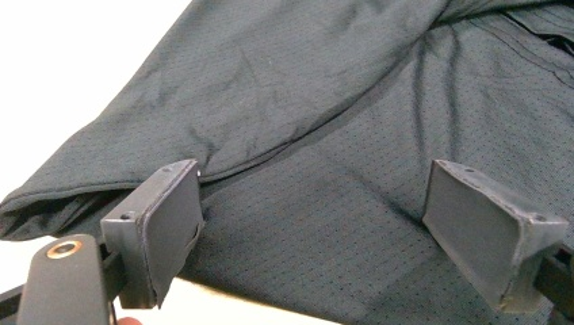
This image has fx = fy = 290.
1. Give me the depth of the spot at pixel (x=471, y=186). Report lengths in centimeters.
Around 7.9 cm.
2. Please report the distance between the lens and the fabric at pixel (x=324, y=169). Report lengths in centimeters.
Around 15.8 cm.
3. From the camera's viewpoint, is the spot at pixel (x=179, y=52) closer in than the spot at pixel (x=230, y=264)?
No.
4. Tell me if the spot at pixel (x=335, y=129) is farther away than the spot at pixel (x=435, y=308).
Yes.
5. What's the camera's distance to the spot at pixel (x=122, y=290)? Report lengths in centimeters.
Around 6.9 cm.
6. Can you tell how far the spot at pixel (x=217, y=61) is from the camera? Report lengths in centimeters.
Around 18.0 cm.
